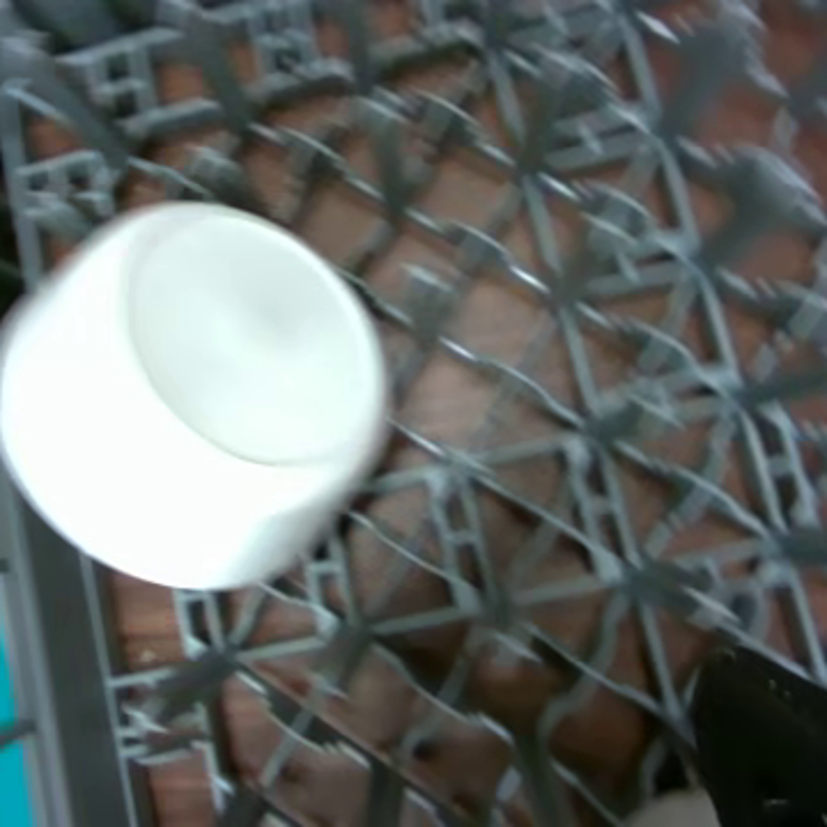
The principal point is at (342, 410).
Q1. Relative to the camera, where is the small white cup? Axes are x right, y up, z backward; units are inches.
A1. [-1.5, 0.2, -7.4]

